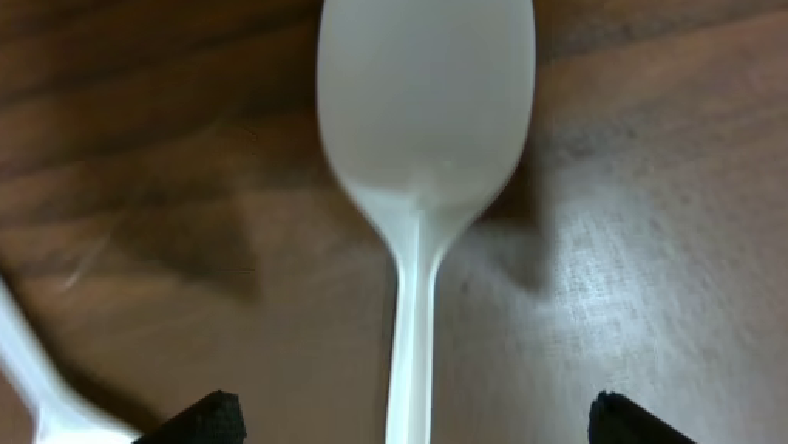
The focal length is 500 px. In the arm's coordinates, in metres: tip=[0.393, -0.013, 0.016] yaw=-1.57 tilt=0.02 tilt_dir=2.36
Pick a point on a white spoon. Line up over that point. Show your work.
White spoon: at (425, 56)
Where the gripper would land: (406, 338)
Gap right in the picture ≈ 0.003 m
Gap up in the picture ≈ 0.063 m
Picture right, in the arm's axes = (cos(yaw), sin(yaw)) = (cos(-1.57), sin(-1.57)) = (0.001, -1.000)
Picture up, in the arm's axes = (-sin(yaw), cos(yaw)) = (1.000, 0.001)
Move = gap right * picture right + gap up * picture up = 0.003 * (0.001, -1.000) + 0.063 * (1.000, 0.001) = (0.063, -0.003) m
New position = tip + move = (0.393, -0.013) + (0.063, -0.003) = (0.456, -0.016) m
Length of the move = sqrt(0.063^2 + (-0.003)^2) = 0.063 m
Lined up before moving (within 0.02 m)? 0.063 >= 0.02, so no
